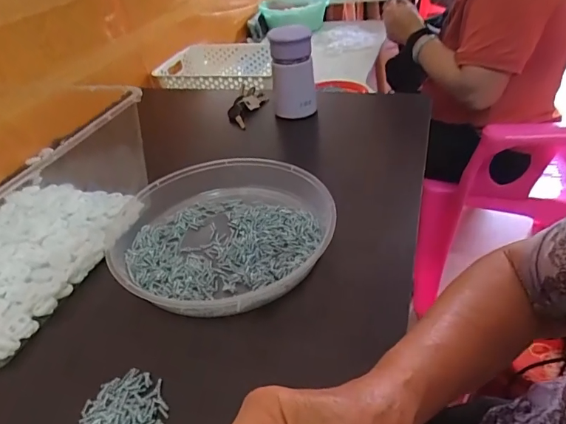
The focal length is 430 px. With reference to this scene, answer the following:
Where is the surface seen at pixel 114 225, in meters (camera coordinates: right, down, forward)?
(-0.198, 0.016, 0.502)

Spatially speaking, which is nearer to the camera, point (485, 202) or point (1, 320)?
point (1, 320)

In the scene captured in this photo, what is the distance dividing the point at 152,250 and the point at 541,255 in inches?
14.30

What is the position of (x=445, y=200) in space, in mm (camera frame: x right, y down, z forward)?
(396, -28, 1037)

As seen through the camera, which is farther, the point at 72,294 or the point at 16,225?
the point at 16,225

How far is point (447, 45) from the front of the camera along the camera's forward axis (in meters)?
0.965

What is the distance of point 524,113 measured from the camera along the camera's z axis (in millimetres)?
966

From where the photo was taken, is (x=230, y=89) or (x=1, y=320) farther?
(x=230, y=89)

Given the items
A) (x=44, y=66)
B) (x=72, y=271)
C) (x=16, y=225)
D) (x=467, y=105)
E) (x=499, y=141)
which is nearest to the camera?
(x=72, y=271)

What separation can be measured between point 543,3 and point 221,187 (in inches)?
30.41

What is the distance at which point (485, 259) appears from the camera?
1.178 feet

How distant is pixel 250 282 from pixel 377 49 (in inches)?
46.17

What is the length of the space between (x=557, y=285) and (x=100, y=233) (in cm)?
44.2

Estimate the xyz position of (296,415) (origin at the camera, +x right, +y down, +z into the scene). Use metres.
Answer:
(0.006, 0.096, 0.202)

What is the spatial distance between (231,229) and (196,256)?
0.053m

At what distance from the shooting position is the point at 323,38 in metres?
1.418

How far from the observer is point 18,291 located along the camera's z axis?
1.362 ft

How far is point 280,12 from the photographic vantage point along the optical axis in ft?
4.900

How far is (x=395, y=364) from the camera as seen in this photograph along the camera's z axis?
248 mm

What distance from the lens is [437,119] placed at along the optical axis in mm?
987

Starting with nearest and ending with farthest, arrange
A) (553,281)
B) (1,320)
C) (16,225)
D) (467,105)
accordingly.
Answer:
(553,281) → (1,320) → (16,225) → (467,105)

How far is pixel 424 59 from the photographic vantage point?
39.91 inches

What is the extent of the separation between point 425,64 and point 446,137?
0.188 m
